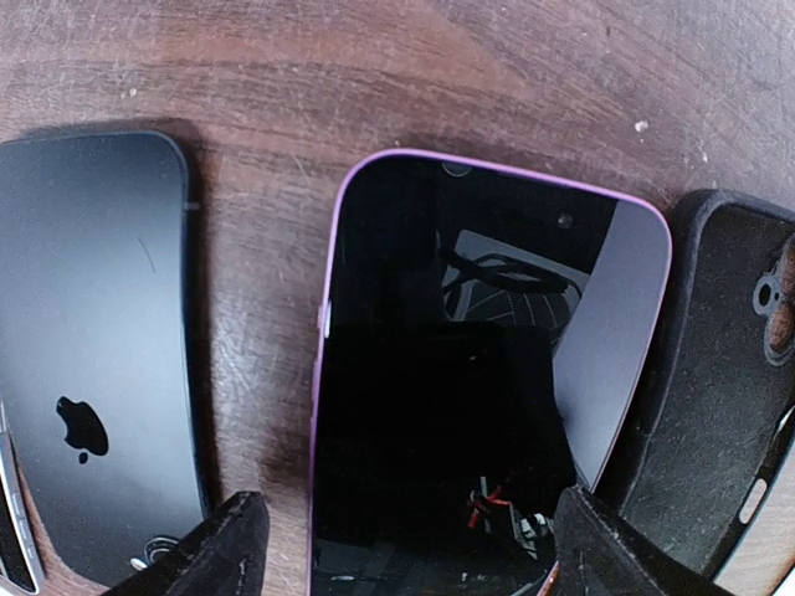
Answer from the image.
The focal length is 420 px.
A card covers exactly one half of the image, right or left. Which half must it be if the part of the black phone case at 708,427 is hidden?
Answer: right
If the photo were flipped vertically, which side would the black phone case at 708,427 be on, left or right?
Answer: right
